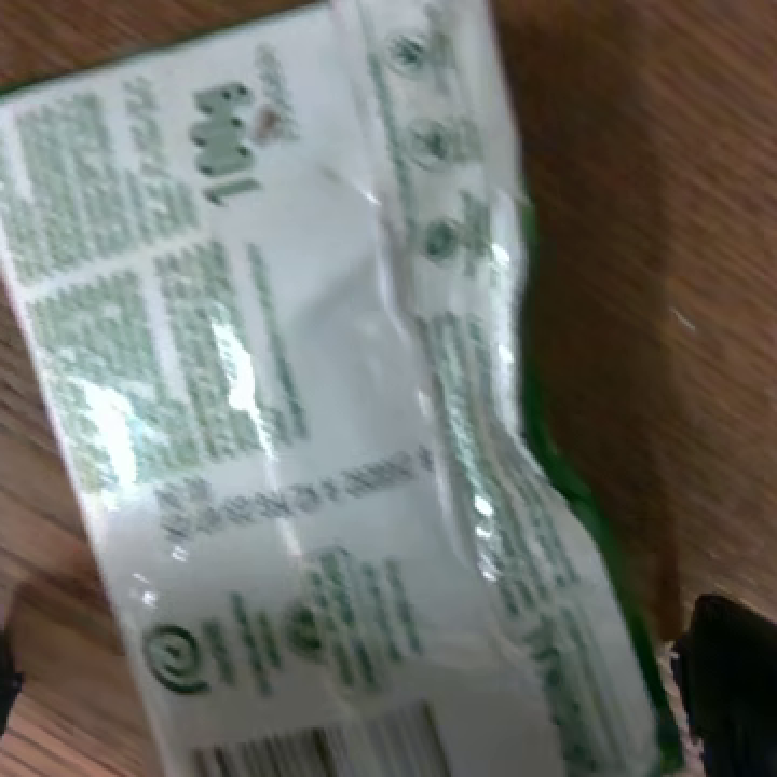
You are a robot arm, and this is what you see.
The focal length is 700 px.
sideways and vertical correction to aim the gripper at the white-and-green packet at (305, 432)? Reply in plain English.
Needs 0.3 centimeters left and 3.9 centimeters up to point at the white-and-green packet at (305, 432).
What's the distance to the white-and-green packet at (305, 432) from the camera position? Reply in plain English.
6.6 centimeters or so.
